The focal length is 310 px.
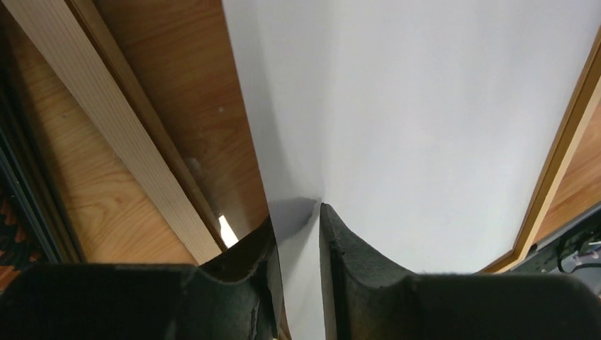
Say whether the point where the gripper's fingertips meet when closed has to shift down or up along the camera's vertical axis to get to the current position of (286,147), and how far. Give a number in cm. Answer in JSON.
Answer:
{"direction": "up", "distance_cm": 3.0}

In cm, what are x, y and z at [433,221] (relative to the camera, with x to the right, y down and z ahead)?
(11.2, 4.3, 26.9)

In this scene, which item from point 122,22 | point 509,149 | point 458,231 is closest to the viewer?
point 122,22

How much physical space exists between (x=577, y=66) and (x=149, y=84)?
303 millimetres

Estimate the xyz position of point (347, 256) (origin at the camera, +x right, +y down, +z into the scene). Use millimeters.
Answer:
(12, 24, 88)

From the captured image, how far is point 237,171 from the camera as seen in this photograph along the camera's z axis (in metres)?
0.186

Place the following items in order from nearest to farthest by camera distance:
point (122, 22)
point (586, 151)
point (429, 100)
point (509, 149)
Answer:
point (122, 22) < point (429, 100) < point (509, 149) < point (586, 151)

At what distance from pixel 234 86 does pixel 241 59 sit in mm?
31

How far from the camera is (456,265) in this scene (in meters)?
0.343

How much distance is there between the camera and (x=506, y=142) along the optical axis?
0.255 meters

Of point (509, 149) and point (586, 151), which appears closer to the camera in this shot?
point (509, 149)

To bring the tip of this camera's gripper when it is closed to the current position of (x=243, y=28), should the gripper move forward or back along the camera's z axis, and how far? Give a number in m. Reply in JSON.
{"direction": "back", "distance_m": 0.024}

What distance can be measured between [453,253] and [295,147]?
0.820ft

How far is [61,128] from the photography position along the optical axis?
0.138 m

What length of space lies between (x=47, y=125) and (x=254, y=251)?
11.9cm

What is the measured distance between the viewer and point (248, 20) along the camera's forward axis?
0.125 metres

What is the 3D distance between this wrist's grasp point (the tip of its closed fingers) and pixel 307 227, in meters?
0.035

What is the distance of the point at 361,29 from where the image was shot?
14.7 cm

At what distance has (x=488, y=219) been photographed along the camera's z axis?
31.7cm

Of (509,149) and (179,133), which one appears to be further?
(509,149)

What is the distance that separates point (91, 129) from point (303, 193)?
0.109 meters

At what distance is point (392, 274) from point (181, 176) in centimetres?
11.6

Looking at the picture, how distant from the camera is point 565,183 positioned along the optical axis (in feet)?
1.242

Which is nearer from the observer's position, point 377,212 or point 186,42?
point 186,42

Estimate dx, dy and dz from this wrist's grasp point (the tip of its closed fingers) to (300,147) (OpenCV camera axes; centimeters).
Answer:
(-0.2, -3.1, 1.1)

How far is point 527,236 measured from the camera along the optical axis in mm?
370

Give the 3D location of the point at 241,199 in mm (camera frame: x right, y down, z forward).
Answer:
(-42, 17, 198)
